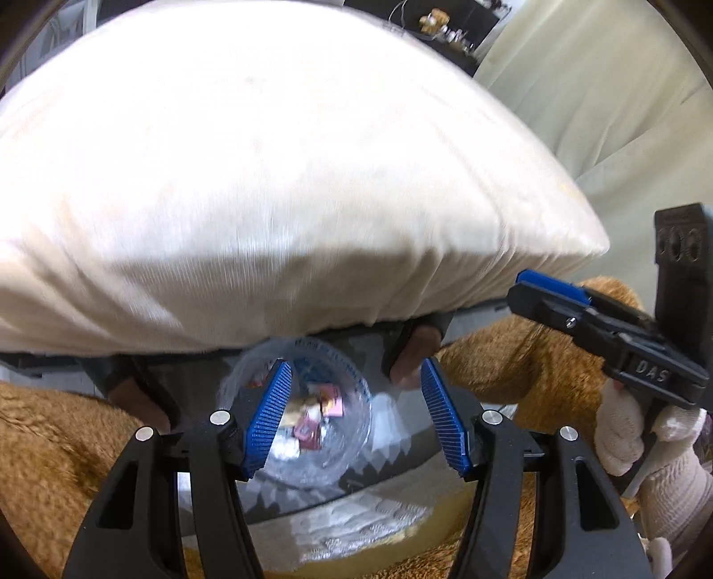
Prompt: between the patterned rug near (357, 526) and the spot at (473, 125) which is further from camera
Response: the spot at (473, 125)

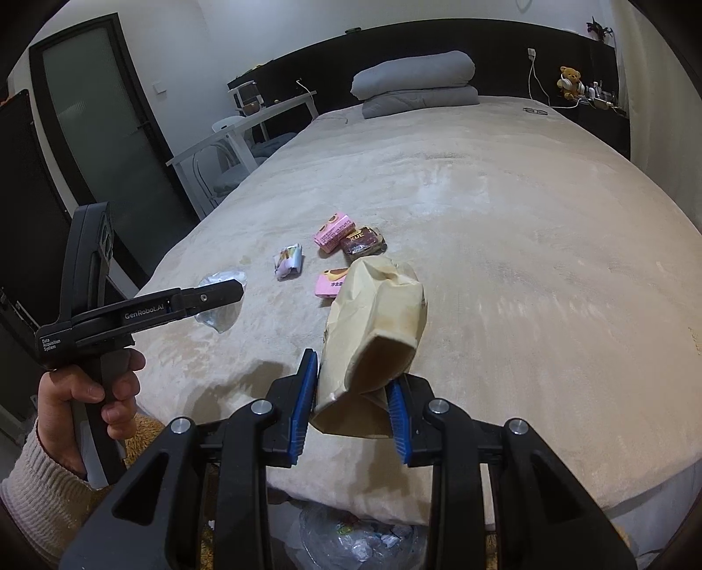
Prompt: between the crumpled brown paper bag near (373, 333) and the spot at (291, 201) which is further from camera
Response: the spot at (291, 201)

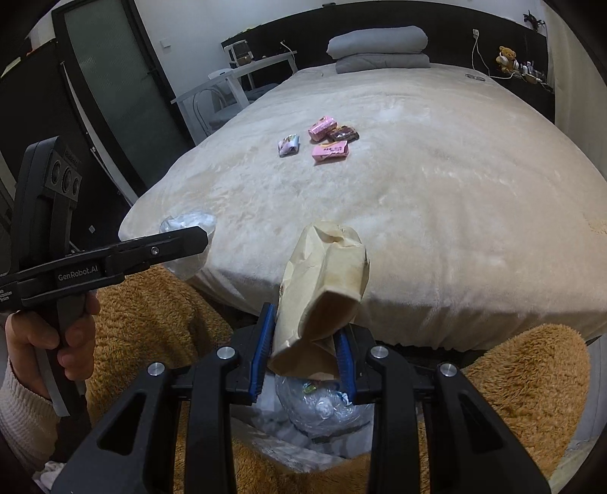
Prompt: between the spot at (364, 64) and the brown paper bag near (326, 281) which is further from camera
Response: the spot at (364, 64)

